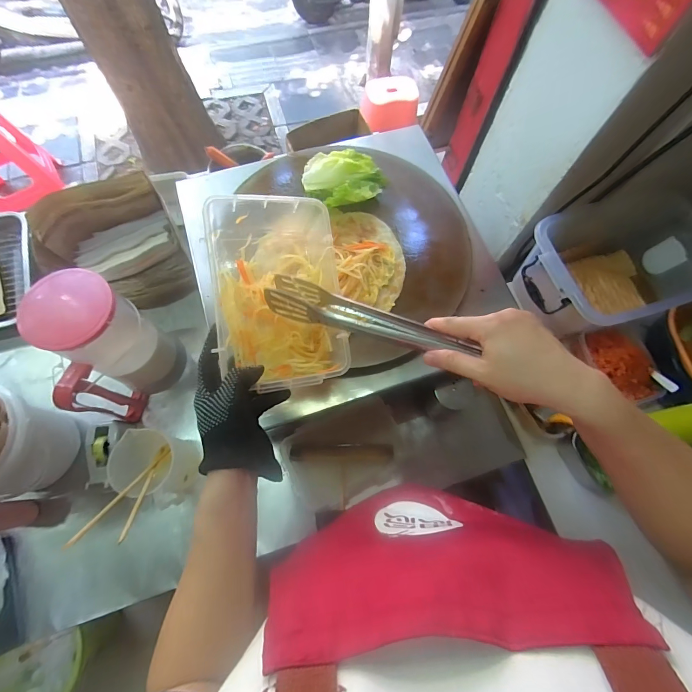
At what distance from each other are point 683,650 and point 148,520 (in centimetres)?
71.1

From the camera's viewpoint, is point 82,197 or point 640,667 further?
point 82,197

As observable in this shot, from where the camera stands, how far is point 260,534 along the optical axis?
1.916 feet

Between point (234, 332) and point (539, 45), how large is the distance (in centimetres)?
66.9

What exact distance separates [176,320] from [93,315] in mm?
278

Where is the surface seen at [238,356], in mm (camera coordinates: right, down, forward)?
(-124, 12, 409)

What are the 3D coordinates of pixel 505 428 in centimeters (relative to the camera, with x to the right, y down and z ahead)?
(30.0, 15.4, 66.7)

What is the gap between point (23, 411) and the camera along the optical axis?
1.704 feet

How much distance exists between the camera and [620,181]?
640 mm

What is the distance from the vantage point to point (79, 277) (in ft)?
1.54

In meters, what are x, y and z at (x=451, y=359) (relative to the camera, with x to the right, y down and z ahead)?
(0.095, 0.012, 0.323)

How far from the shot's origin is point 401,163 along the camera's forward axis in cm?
60.2

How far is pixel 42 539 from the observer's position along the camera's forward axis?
1.950ft

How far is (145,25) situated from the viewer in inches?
61.11

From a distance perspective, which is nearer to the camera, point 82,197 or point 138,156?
point 82,197

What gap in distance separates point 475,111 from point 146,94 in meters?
1.73

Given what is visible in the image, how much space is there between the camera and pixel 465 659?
198 mm

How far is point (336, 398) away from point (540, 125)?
0.58 meters

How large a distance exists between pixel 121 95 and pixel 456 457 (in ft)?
7.48

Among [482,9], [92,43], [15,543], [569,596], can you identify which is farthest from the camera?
[92,43]

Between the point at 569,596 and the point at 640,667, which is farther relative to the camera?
the point at 569,596

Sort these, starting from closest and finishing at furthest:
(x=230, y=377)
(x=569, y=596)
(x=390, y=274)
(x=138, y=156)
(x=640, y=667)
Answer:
(x=640, y=667) → (x=569, y=596) → (x=230, y=377) → (x=390, y=274) → (x=138, y=156)

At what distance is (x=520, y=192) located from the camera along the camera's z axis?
690 mm
